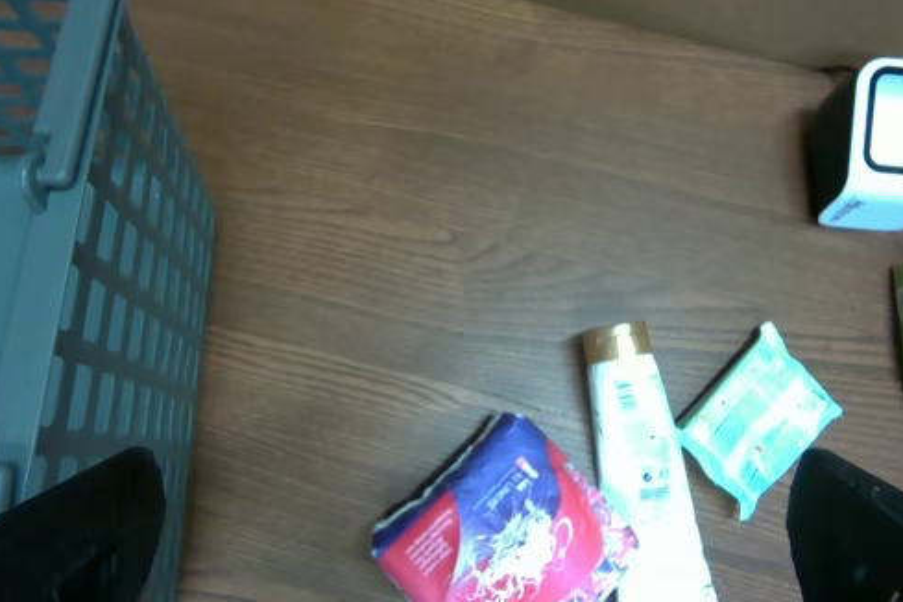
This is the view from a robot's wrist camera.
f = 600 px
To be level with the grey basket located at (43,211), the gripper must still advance 11.8 centimetres.
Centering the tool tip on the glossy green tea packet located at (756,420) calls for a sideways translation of 21.8 centimetres right.
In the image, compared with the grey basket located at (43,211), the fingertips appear lower.
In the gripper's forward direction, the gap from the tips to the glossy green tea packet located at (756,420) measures 28.4 centimetres.
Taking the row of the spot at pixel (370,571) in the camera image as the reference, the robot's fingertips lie above it.
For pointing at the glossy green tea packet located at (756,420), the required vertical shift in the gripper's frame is down.
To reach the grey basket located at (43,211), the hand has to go left.
